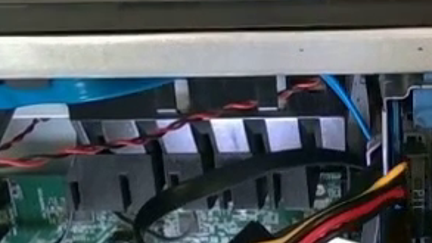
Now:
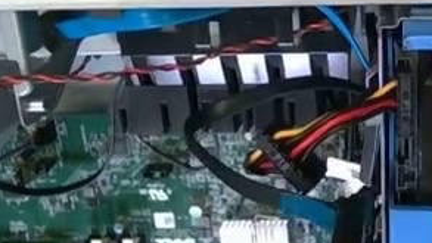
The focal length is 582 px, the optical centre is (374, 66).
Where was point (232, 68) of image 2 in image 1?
[205, 134]
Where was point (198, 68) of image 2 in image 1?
[163, 137]
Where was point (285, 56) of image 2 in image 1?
[268, 121]
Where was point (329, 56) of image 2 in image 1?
[322, 121]
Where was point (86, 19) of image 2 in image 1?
[6, 90]
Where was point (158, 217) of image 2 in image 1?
out of view
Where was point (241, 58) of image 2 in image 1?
[215, 122]
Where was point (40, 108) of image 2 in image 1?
out of view
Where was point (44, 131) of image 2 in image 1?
out of view
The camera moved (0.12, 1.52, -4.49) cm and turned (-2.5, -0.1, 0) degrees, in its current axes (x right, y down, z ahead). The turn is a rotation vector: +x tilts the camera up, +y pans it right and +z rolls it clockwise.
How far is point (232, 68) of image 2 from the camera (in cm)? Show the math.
Match in image 1: (205, 134)
Lens distortion: small
Without the rotation = (205, 134) rotated by (2.5, 0.1, 0) degrees = (207, 108)
Shift in y = 108 − 68 = 40 px
Pixels from centre = 108 − 66 = 42 px
Depth = (focal length × move down − pixels from centre × move ahead) ÷ shift = (582 × 1.52 − 42 × (-4.49)) ÷ 40 = (884.64 − (-188.58)) ÷ 40 = 1073.22 ÷ 40 = 26.8 cm
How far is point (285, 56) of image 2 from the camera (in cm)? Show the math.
Match in image 1: (268, 121)
Lens distortion: small
Without the rotation = (268, 121) rotated by (2.5, 0.1, 0) degrees = (269, 95)
Shift in y = 95 − 56 = 39 px
Pixels from centre = 95 − 66 = 29 px
Depth = (focal length × move down − pixels from centre × move ahead) ÷ shift = (582 × 1.52 − 29 × (-4.49)) ÷ 39 = (884.64 − (-130.21)) ÷ 39 = 1014.85 ÷ 39 = 26.0 cm
